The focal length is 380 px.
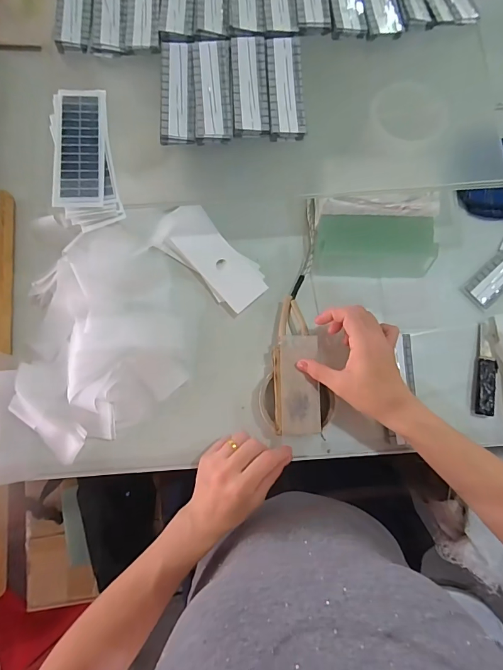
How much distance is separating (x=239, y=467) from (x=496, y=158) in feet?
1.506

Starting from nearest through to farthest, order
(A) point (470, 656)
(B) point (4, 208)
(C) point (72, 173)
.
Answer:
1. (A) point (470, 656)
2. (C) point (72, 173)
3. (B) point (4, 208)

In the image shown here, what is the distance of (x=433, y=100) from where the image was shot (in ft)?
1.495

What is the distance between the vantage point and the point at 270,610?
26.3 centimetres

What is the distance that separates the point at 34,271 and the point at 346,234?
0.425m

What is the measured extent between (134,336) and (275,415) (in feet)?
0.637

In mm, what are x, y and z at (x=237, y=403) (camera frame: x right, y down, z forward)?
(-18, 87, 475)

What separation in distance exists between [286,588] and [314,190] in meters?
0.429

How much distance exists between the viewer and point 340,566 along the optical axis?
1.000ft

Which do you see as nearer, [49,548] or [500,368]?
[500,368]

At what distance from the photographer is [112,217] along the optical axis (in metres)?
0.420

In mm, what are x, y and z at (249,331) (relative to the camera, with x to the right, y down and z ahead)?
(-2, -4, 490)

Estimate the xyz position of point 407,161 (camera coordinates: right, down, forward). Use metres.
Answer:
(0.189, -0.211, 0.458)

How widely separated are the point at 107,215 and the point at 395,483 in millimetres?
544

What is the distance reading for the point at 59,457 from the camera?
0.451 metres

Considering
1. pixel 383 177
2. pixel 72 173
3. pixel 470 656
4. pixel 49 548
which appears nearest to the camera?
pixel 470 656

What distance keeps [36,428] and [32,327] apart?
0.444ft

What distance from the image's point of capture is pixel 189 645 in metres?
0.252

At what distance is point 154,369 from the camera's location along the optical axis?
18.12 inches

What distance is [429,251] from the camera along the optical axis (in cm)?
46.8

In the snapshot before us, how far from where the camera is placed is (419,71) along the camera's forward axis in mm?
457

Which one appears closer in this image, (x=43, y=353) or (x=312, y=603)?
(x=312, y=603)
